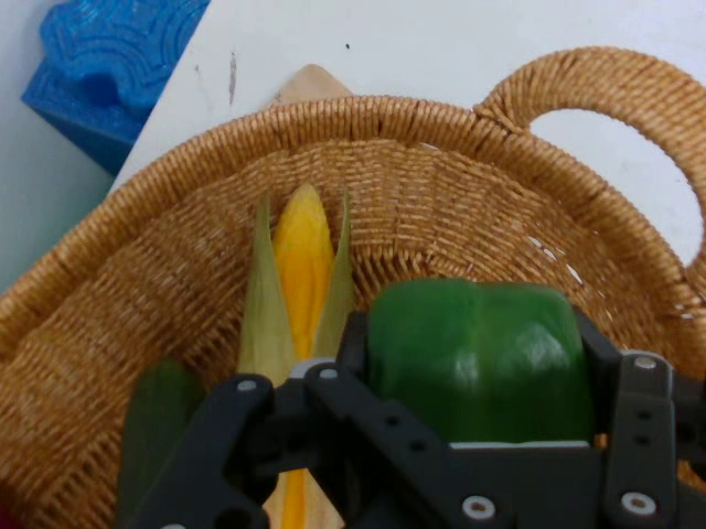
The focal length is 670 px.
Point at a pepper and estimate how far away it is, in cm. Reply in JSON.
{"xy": [483, 358], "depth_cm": 15.4}
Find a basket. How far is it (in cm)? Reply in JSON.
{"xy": [461, 195], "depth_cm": 28.8}
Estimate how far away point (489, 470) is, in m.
0.112
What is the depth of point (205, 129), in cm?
35.6
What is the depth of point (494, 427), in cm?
15.1
